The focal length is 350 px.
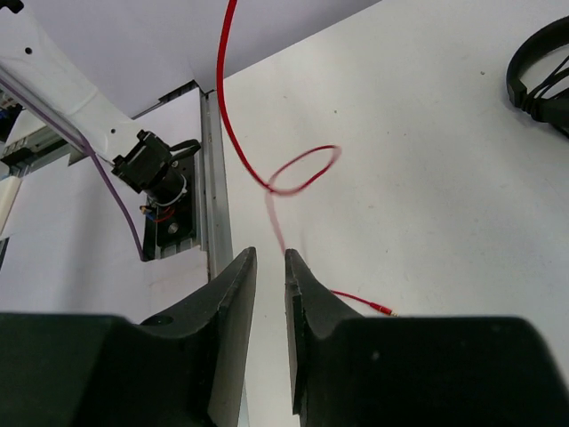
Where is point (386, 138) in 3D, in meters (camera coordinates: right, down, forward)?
(0.145, -0.115, 0.498)

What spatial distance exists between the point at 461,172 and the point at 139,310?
0.481 m

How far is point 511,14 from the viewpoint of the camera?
526 millimetres

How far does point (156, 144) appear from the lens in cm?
50.8

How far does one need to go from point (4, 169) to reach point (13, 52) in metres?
0.805

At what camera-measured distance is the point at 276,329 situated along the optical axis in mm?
413

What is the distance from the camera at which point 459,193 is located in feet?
1.351

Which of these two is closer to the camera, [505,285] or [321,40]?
[505,285]

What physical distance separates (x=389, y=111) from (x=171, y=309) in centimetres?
51.0

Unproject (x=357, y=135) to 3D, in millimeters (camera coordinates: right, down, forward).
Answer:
(109, -124, 520)

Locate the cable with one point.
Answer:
(298, 170)

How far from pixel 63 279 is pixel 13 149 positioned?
0.530 m

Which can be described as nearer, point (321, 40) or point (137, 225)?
point (137, 225)

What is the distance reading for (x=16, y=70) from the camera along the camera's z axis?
357 millimetres

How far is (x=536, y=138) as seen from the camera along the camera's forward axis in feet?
1.344

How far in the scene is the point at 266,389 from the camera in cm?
38.2

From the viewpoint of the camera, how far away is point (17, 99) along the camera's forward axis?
2.253 ft

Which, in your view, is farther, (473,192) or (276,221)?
(276,221)
